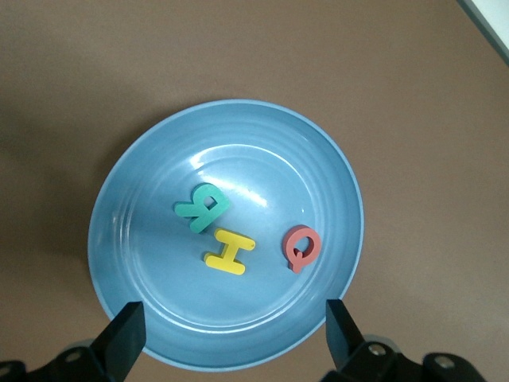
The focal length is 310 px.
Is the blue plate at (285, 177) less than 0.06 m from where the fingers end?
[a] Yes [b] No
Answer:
[b] No
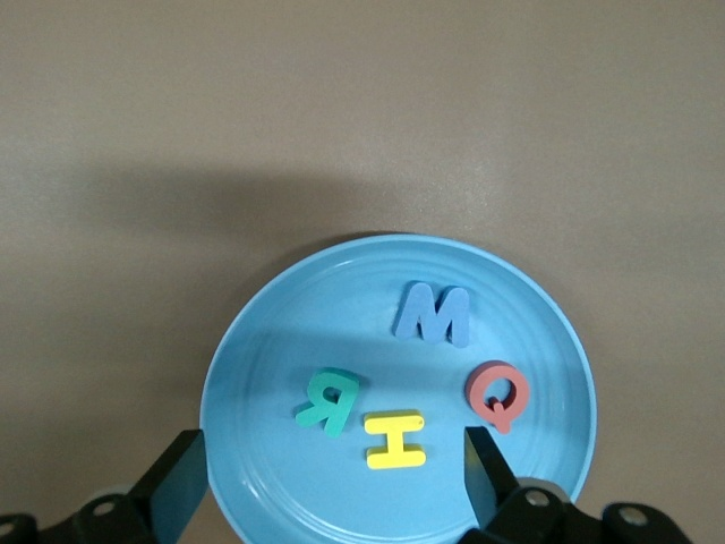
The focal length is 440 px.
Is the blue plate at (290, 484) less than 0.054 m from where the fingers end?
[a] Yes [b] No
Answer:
[b] No
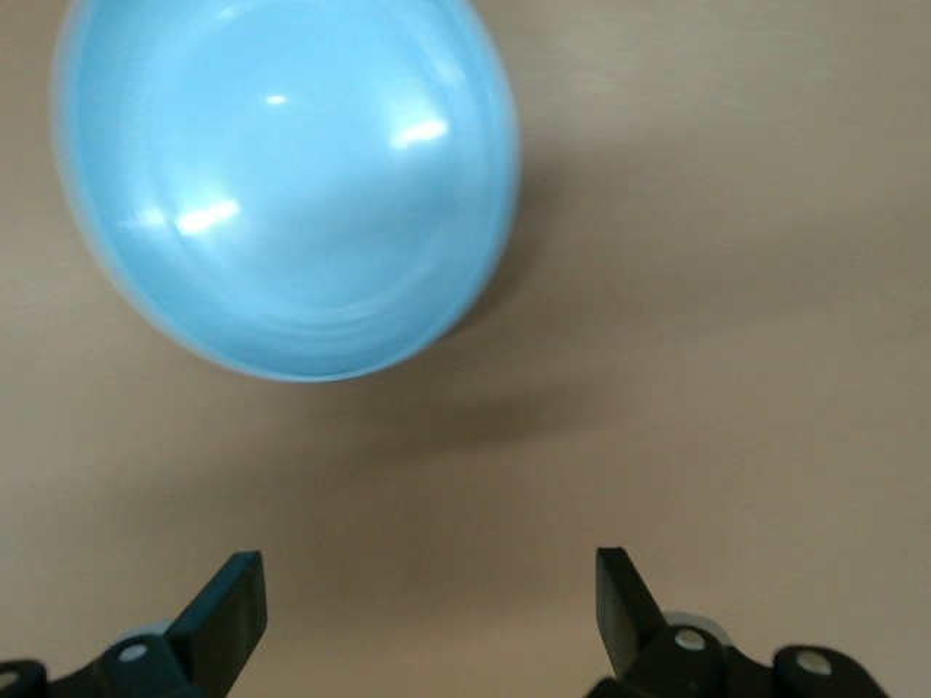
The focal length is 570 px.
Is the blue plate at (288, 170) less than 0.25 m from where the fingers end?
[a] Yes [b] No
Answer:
[a] Yes
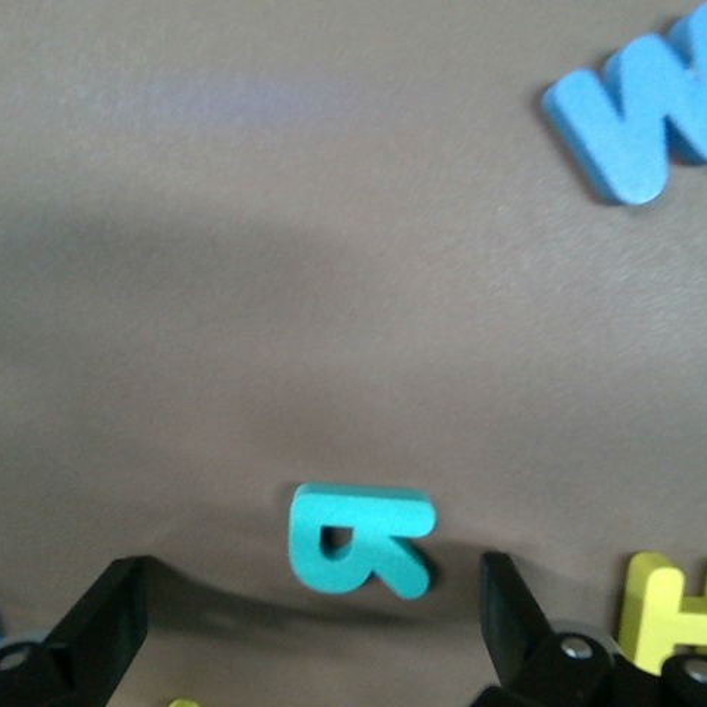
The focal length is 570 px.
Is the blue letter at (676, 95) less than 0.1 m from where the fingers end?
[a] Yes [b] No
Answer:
[b] No
